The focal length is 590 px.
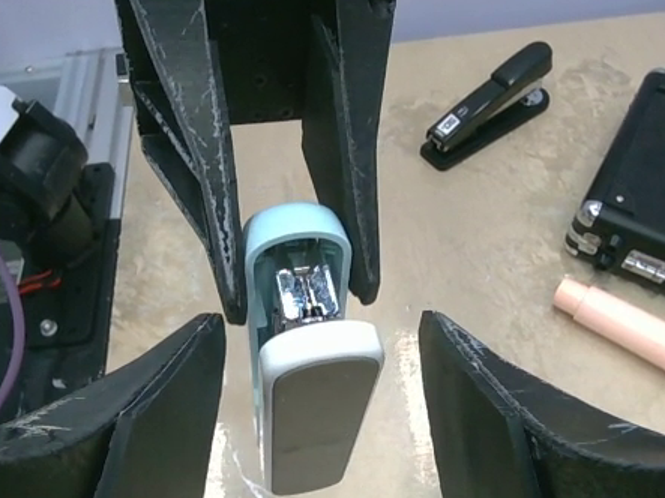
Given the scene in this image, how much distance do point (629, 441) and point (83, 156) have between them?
471 millimetres

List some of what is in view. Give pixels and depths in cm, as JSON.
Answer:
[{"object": "black stapler", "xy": [488, 105], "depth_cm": 55.4}]

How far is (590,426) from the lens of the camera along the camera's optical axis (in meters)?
0.075

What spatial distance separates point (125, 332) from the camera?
0.493 m

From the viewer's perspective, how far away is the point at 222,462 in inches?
16.82

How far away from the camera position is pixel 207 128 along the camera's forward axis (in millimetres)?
144

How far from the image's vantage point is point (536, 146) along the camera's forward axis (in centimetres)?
58.6

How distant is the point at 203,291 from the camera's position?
511mm

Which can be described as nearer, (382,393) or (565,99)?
(382,393)

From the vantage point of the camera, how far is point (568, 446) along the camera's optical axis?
0.210ft

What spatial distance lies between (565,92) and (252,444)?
1.566ft

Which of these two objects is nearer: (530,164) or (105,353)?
(105,353)

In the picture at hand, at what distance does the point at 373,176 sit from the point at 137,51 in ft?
0.253

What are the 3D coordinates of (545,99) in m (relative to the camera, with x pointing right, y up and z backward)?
(0.218, 0.153, -0.607)

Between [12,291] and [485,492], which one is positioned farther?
[12,291]

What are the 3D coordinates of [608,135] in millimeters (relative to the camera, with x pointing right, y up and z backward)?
(274, 113, -588)

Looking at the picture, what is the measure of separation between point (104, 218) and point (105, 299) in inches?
3.44

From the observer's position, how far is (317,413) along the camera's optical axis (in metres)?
0.146
